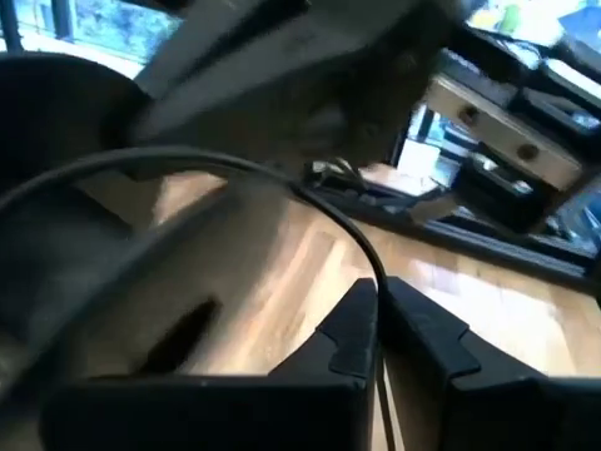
Out of the point at (597,323) and the point at (321,62), which is closer in? Tell me briefly. Answer: The nearer one is the point at (321,62).
Ranking the point at (346,179) and the point at (224,365) by distance from the camera, which comes out farther? Tell me briefly. Answer: The farther one is the point at (346,179).
The point at (488,208) closer than 9cm to the lens? True or false? Answer: false
Camera-to-point at (45,21) range? Tell me briefly. Answer: The camera is 337cm from the point at (45,21).
i need the depth for the point at (520,152)
Tell me briefly. Answer: Approximately 12cm.
Can you measure the point at (346,179) to the point at (224,365)? Tell me briefly. Answer: Close to 29cm.
